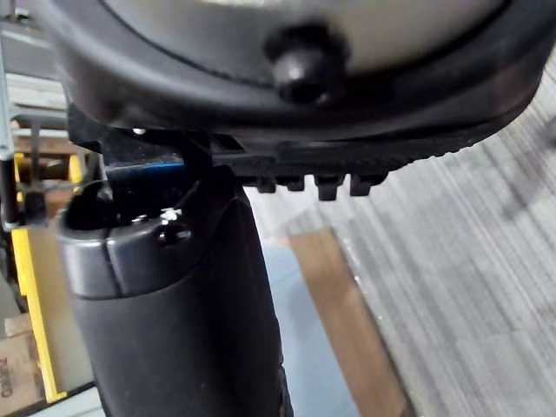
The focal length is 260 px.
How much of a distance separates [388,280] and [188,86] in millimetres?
795

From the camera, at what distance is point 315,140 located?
2.53 inches

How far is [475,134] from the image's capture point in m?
0.067

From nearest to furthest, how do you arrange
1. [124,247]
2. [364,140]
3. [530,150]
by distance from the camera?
[124,247]
[364,140]
[530,150]

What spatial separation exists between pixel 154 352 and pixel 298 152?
0.186 ft

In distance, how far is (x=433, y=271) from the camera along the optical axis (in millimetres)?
684

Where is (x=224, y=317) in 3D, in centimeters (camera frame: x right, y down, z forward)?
(-1.4, 2.4, 6.1)

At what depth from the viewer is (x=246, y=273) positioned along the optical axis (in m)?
0.068

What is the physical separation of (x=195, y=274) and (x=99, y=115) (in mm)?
43

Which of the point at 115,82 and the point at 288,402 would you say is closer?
the point at 115,82

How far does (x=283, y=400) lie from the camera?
99 millimetres

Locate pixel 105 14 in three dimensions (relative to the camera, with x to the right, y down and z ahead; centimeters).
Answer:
(-3.1, -3.5, 4.6)

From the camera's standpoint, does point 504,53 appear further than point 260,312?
No

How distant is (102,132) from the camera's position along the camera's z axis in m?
0.063

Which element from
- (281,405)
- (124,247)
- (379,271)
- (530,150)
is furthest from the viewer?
(379,271)

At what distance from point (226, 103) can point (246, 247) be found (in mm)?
35

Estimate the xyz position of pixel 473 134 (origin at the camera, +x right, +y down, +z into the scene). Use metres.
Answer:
(0.048, -0.020, 0.067)

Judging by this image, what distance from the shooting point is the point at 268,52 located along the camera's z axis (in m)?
0.048

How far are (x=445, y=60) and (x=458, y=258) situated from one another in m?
0.725

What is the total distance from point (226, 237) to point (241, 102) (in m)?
0.029

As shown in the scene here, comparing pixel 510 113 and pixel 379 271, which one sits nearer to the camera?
pixel 510 113

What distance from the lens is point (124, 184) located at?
0.061 m

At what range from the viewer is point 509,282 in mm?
573
